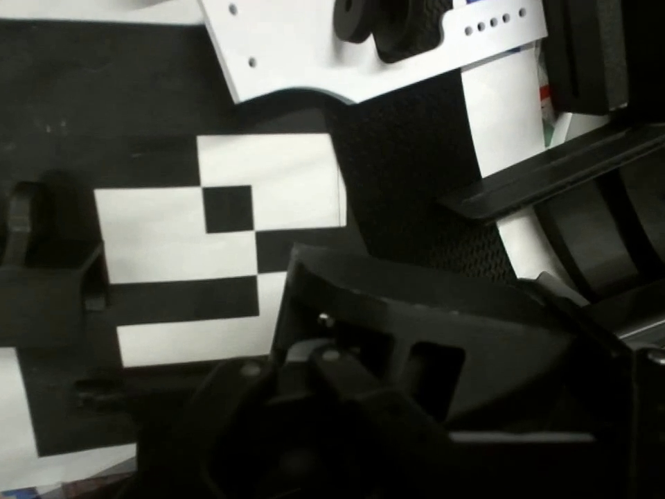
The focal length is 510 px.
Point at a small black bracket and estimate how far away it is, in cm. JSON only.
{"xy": [7, 292], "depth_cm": 17.9}
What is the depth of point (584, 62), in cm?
20.9
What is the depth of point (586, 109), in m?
0.219
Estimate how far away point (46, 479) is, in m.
0.240
